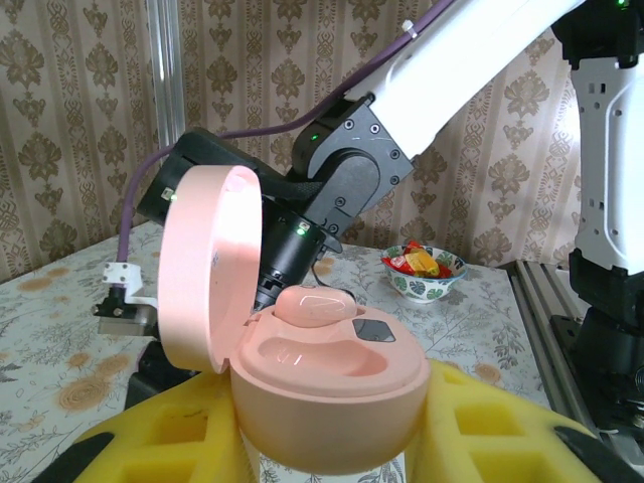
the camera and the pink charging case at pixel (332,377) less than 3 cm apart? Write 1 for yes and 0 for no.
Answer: 0
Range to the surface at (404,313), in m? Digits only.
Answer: 0.537
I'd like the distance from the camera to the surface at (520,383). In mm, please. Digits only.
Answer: 416
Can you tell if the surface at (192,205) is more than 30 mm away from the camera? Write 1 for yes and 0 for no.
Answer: 1
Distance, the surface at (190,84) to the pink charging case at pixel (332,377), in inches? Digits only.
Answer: 34.1
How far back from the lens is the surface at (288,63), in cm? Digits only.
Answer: 73.6
